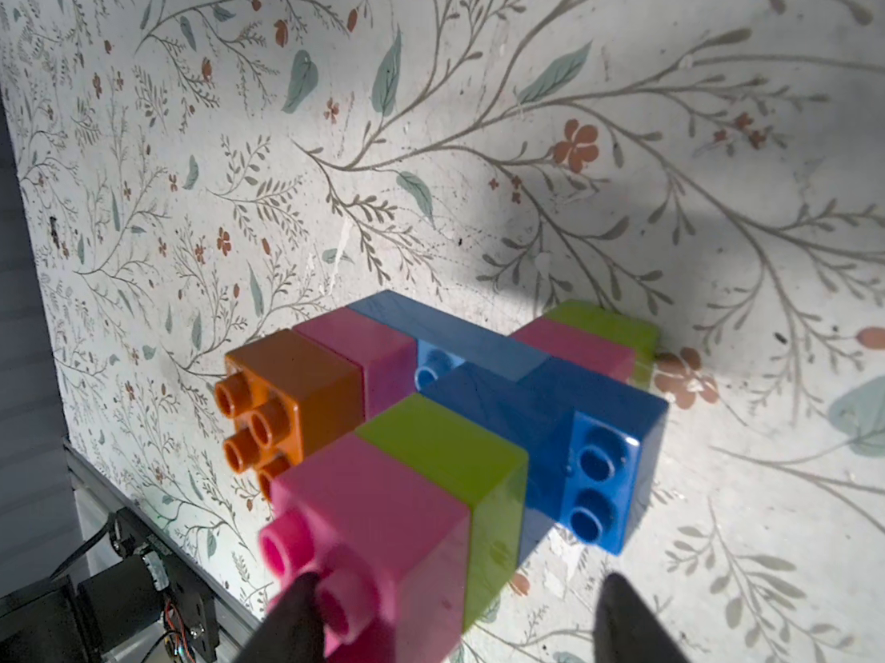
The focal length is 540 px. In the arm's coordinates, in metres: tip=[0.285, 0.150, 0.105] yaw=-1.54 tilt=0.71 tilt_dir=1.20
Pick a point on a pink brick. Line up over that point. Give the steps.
Pink brick: pixel (386, 541)
Spot straight below the gripper: (470, 602)
Error right in the image ≈ -0.009 m
Error up in the image ≈ 0.014 m
Image right, in the arm's axes = (cos(yaw), sin(yaw)) = (cos(-1.54), sin(-1.54)) = (0.031, -1.000)
Image up, in the arm's axes = (-sin(yaw), cos(yaw)) = (1.000, 0.031)
Move = error right × image right + error up × image up = -0.009 × (0.031, -1.000) + 0.014 × (1.000, 0.031) = (0.014, 0.009) m
Target = tip + move = (0.285, 0.150) + (0.014, 0.009) = (0.299, 0.159) m
Length of the move = √(0.014² + 0.009²) = 0.017 m
Already lined up (within 0.02 m)? 0.017 < 0.02, so yes
